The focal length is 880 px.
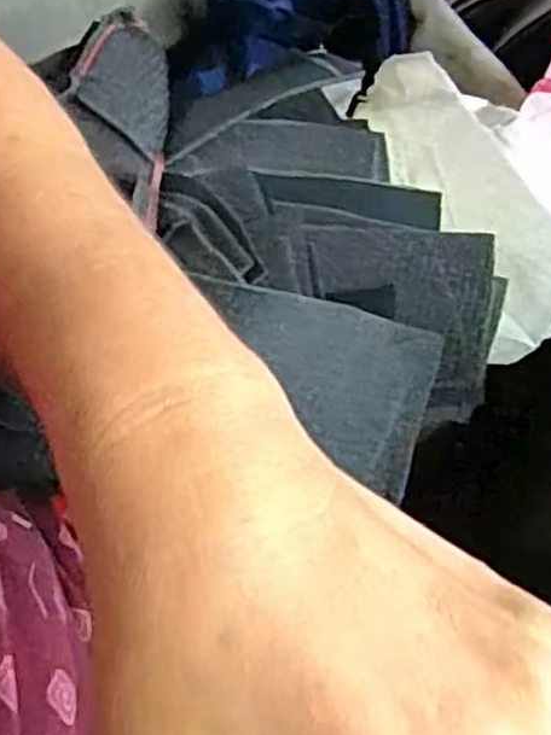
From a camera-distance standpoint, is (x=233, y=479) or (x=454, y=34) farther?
(x=454, y=34)

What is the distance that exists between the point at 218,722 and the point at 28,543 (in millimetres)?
249

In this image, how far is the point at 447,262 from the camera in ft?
1.240

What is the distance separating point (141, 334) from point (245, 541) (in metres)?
0.050

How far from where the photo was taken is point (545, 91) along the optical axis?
0.446 m

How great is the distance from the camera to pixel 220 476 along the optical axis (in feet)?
0.532

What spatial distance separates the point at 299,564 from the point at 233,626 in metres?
0.015

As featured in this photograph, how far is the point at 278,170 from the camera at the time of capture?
0.382m

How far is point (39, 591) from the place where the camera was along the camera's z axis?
0.361 meters

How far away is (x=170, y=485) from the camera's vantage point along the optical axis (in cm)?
16.1

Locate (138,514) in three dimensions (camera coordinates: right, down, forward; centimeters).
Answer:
(-2.4, 2.5, 16.0)

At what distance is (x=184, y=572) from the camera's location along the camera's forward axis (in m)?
0.155

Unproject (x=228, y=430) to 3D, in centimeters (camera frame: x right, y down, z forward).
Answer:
(-0.9, 1.1, 16.8)

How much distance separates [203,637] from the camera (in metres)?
0.150

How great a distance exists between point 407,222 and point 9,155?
207 mm

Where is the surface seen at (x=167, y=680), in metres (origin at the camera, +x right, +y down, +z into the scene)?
(-0.017, 0.049, 0.149)

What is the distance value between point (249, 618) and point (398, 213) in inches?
10.70

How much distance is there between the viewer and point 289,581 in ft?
0.504

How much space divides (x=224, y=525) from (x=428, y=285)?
243 mm
